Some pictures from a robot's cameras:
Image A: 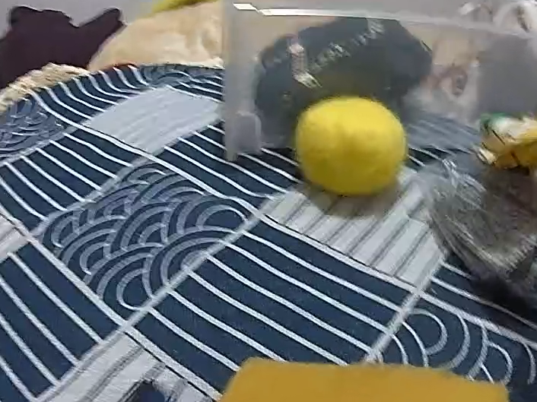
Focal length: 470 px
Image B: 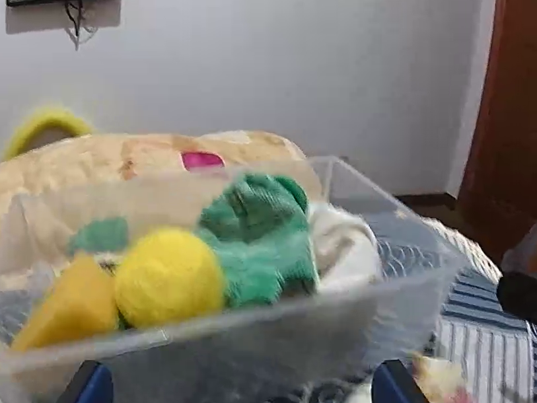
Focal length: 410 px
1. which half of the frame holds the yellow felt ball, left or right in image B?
left
